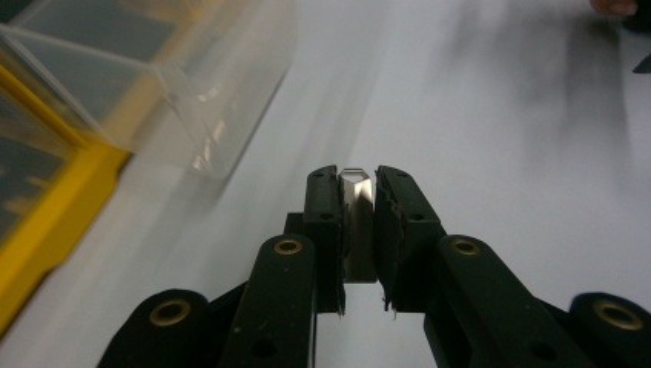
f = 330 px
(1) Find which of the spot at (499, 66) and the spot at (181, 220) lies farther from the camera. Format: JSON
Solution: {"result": "spot at (499, 66)"}
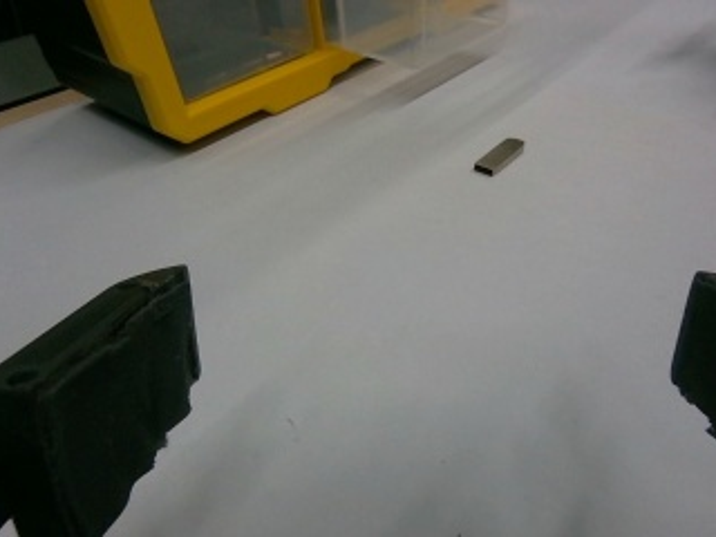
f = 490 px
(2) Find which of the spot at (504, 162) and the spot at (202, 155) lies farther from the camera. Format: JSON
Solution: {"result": "spot at (202, 155)"}
